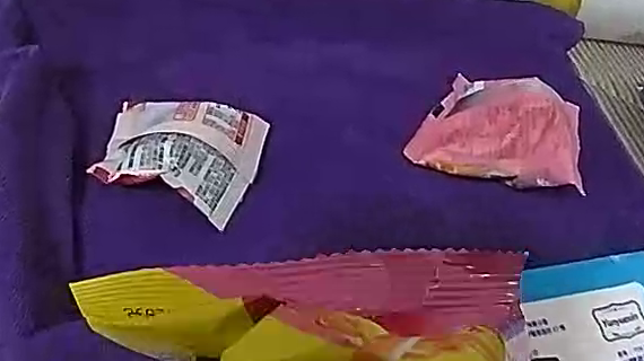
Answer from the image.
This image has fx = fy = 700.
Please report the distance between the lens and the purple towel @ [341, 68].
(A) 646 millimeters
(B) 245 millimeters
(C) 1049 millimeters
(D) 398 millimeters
(D)
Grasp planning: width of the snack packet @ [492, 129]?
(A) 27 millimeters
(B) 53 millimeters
(B)
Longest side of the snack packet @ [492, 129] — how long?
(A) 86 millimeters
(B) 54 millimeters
(A)
